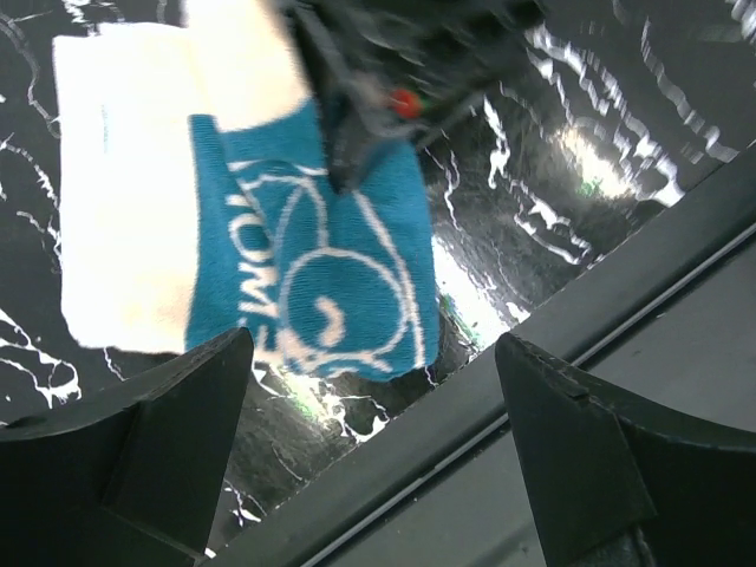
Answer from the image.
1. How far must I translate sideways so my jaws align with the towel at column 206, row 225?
0.093 metres to the left.
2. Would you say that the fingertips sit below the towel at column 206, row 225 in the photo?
Yes.
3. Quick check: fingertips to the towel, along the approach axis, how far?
0.105 metres.
